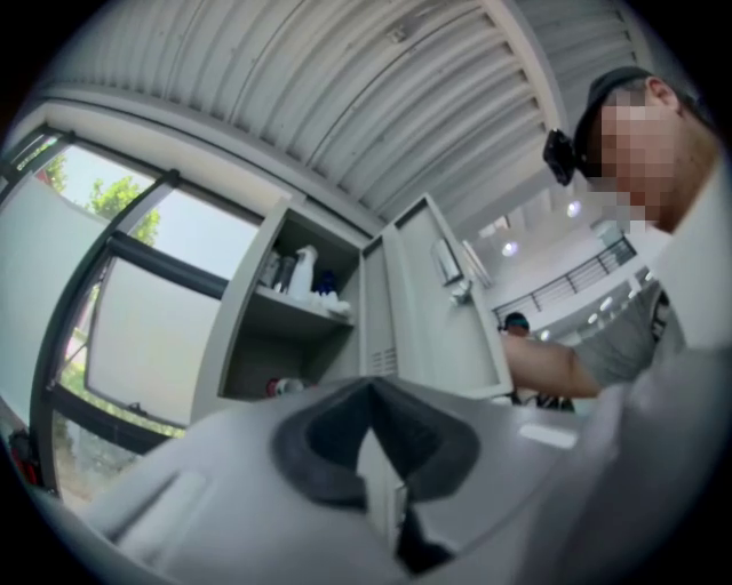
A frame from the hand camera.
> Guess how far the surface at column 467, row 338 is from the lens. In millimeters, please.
210
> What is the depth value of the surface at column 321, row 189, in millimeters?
1149
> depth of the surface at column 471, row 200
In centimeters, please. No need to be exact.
130
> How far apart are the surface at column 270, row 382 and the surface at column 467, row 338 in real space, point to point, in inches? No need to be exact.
19
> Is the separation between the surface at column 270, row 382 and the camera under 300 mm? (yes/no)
no
